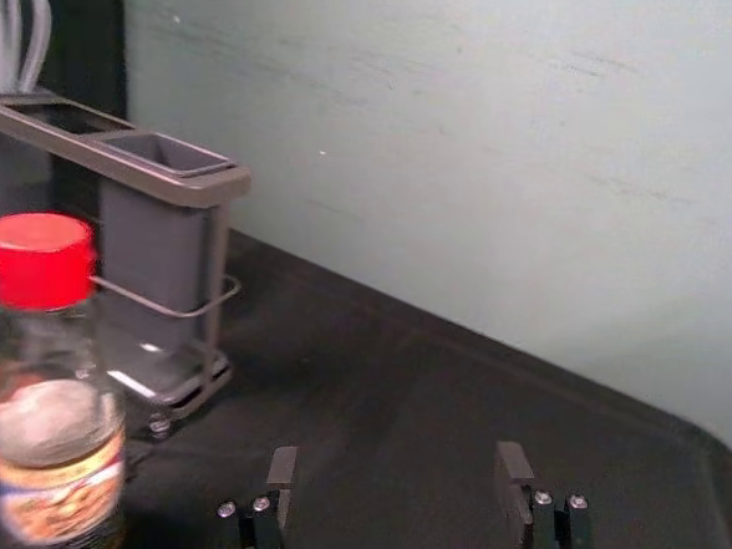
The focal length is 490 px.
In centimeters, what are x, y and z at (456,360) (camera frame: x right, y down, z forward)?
(8.5, 8.1, 46.0)

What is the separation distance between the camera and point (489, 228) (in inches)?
30.21

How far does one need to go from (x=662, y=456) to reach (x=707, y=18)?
50.9 cm

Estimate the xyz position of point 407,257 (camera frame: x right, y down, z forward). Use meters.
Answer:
(0.071, -0.030, 0.838)

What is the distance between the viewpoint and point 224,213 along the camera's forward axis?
28.3 cm

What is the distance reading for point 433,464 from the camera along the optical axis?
350 mm

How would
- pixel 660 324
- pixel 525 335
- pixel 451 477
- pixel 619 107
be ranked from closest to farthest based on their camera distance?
pixel 451 477
pixel 619 107
pixel 660 324
pixel 525 335

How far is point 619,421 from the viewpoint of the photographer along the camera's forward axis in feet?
1.449

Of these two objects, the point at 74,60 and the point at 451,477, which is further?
the point at 74,60

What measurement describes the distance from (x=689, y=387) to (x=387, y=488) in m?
0.626

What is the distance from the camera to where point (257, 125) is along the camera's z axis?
858 millimetres

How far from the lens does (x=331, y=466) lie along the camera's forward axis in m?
0.328

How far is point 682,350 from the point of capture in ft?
2.359

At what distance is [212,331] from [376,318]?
206 mm

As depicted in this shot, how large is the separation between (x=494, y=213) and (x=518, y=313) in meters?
0.169

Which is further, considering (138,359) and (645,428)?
(645,428)

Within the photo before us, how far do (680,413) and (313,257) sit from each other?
0.654 metres

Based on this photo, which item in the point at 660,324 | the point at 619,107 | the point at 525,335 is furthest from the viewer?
the point at 525,335

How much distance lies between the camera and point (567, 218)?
71.8 centimetres

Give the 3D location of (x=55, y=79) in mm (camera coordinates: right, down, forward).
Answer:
(-560, -352, 876)

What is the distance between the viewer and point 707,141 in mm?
620

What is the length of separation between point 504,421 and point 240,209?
2.241 feet

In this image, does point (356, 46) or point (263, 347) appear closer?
point (263, 347)
